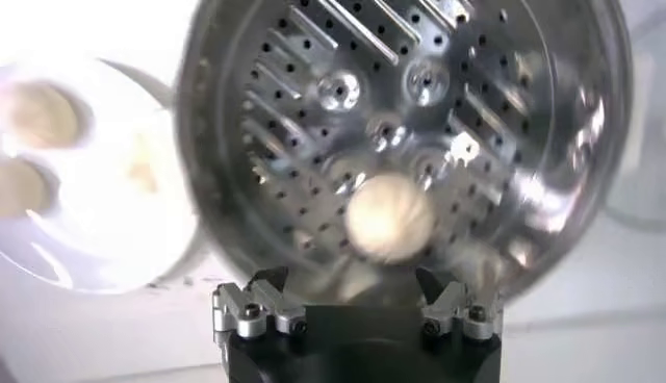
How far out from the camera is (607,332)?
44.0 cm

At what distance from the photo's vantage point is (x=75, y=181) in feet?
1.53

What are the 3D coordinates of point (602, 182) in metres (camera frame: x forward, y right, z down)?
(0.259, 0.203, -0.008)

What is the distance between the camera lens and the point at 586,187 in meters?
0.26

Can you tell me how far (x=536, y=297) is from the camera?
53.0 cm

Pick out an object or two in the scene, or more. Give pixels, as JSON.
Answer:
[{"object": "steamer", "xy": [417, 105]}]

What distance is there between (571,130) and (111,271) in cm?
59.8

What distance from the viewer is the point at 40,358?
538 millimetres

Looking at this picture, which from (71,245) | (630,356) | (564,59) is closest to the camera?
(564,59)

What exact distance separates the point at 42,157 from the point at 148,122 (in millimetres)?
158

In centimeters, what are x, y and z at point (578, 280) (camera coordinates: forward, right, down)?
(53.6, 38.2, 13.9)

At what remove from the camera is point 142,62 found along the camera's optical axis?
42.8 cm

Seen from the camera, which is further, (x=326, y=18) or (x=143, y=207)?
(x=143, y=207)

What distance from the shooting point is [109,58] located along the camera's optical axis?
42.6 cm

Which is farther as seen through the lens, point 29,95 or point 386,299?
point 29,95

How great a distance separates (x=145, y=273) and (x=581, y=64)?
1.890ft

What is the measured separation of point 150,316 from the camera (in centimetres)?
52.6

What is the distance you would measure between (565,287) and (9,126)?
821 mm
